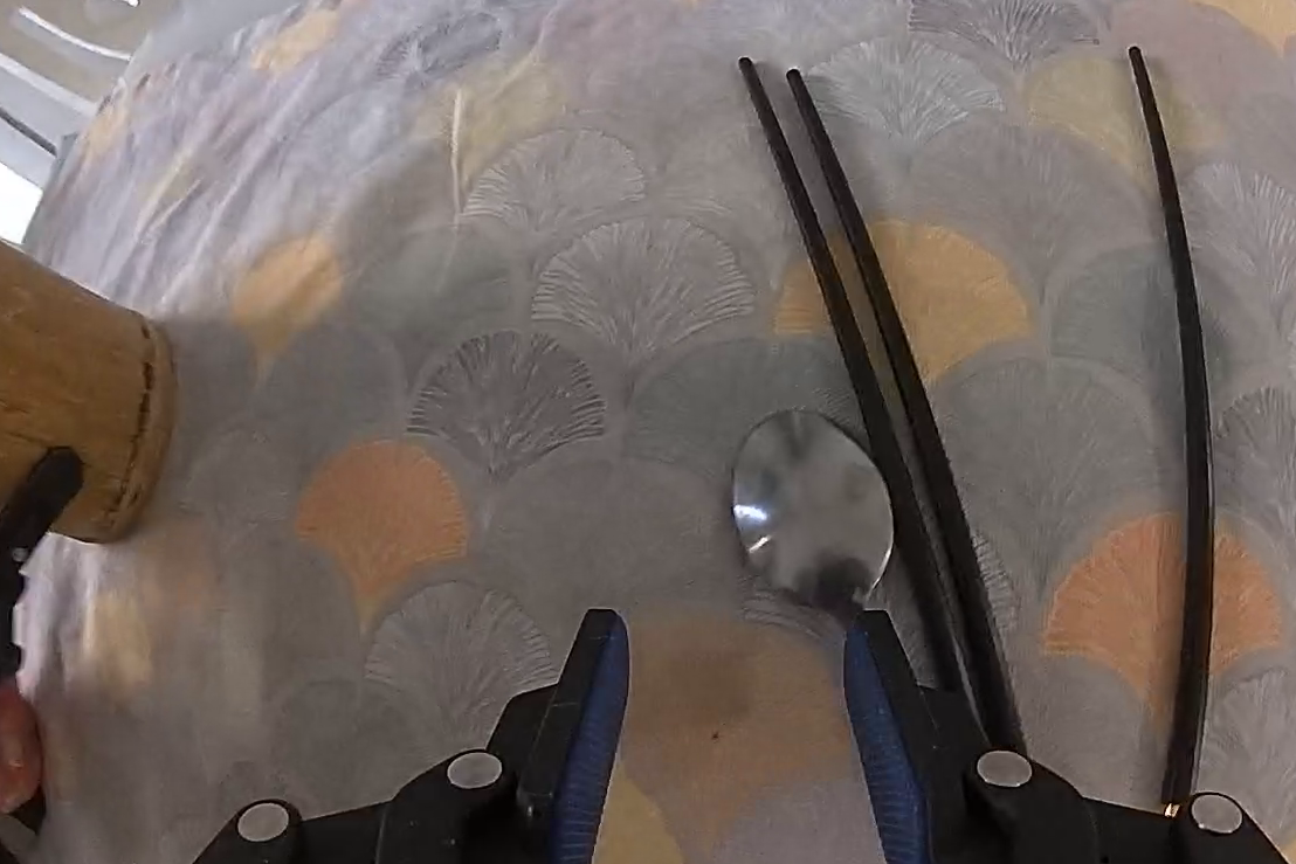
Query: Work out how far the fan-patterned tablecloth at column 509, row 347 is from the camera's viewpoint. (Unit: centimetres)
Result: ~18.4 cm
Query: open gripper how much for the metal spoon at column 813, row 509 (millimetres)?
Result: ~36 mm
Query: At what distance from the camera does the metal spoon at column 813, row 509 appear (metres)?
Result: ~0.157 m
